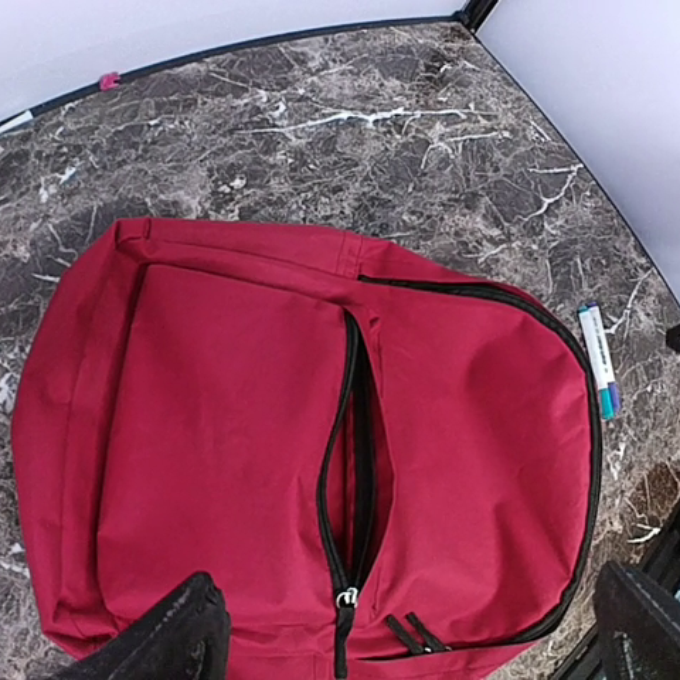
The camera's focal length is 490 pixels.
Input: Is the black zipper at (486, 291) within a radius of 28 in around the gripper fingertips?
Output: yes
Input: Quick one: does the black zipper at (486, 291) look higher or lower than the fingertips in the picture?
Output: higher
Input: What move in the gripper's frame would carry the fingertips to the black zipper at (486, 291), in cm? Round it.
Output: 6 cm to the right, then 3 cm down, then 30 cm forward
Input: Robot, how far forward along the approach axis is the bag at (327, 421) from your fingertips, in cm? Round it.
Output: 19 cm
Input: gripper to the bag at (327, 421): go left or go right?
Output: left
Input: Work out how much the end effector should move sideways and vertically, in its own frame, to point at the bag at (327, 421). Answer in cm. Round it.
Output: 5 cm to the left, then 8 cm down
